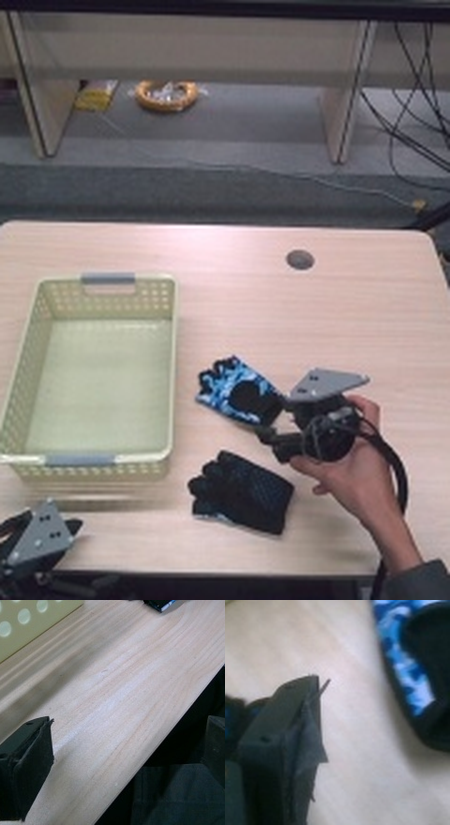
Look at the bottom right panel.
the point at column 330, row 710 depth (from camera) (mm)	174
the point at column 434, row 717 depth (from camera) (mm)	141
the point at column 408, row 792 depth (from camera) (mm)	155
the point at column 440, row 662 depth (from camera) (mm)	159
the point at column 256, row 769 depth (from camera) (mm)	71
